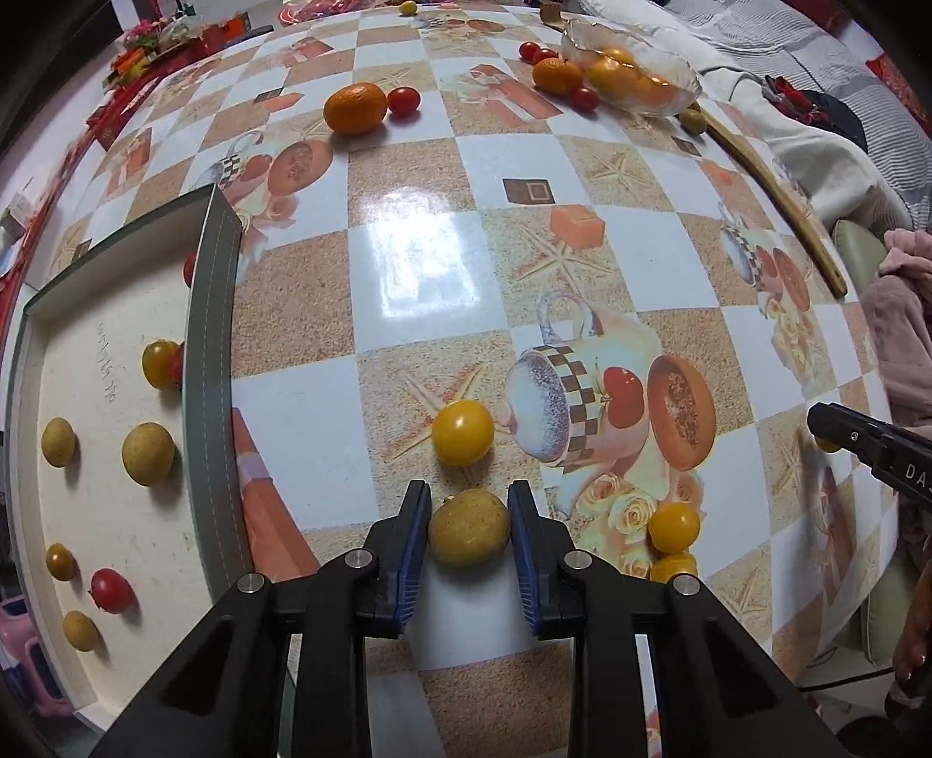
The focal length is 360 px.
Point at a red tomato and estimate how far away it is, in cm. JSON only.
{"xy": [403, 101], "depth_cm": 16.3}
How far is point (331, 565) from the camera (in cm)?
7.1
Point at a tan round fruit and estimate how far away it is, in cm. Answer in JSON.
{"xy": [469, 528], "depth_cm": 10.2}
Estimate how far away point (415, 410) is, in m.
0.14
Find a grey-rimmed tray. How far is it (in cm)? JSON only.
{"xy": [213, 350], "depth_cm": 11.8}
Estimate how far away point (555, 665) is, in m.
0.12
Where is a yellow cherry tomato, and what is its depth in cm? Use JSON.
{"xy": [462, 433], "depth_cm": 11.7}
